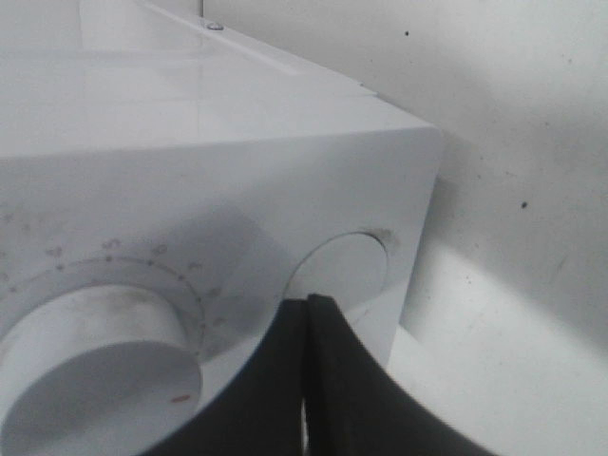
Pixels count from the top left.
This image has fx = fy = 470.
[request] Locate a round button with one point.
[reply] (346, 270)
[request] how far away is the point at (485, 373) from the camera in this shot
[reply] 149 millimeters
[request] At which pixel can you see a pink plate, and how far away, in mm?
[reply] I don't see the pink plate anywhere in the frame.
